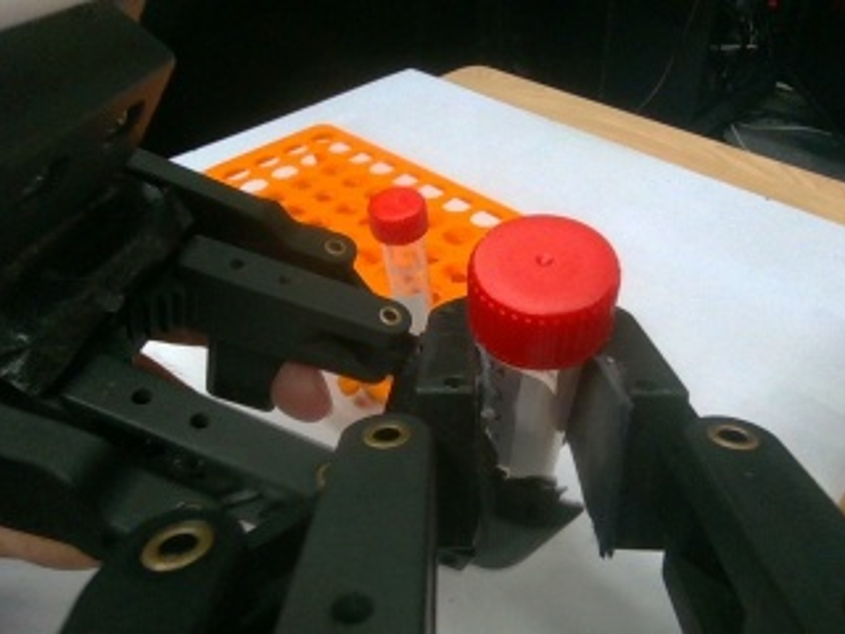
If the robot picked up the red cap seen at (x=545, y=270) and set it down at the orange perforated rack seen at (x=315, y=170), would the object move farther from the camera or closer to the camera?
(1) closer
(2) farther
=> 2
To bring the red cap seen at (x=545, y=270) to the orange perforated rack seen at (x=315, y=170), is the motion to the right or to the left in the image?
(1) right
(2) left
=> 2
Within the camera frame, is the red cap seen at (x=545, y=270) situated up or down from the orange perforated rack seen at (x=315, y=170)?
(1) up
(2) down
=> 2
